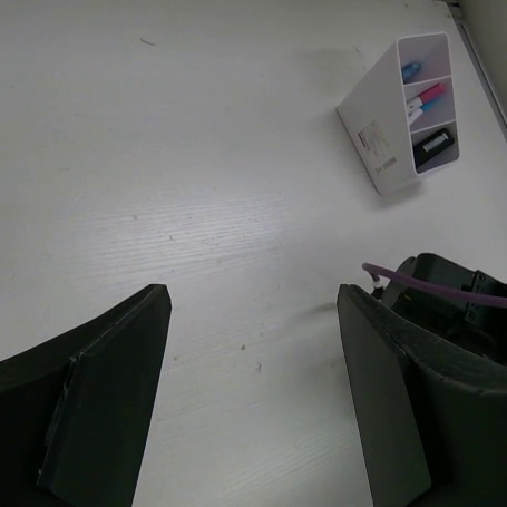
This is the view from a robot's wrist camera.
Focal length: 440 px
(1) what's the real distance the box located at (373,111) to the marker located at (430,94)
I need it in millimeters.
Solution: ~78 millimeters
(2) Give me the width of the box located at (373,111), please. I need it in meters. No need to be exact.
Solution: ~0.14 meters
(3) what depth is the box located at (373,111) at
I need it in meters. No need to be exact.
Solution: ~0.54 meters
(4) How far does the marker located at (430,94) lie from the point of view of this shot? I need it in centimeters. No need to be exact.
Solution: ~55 centimeters
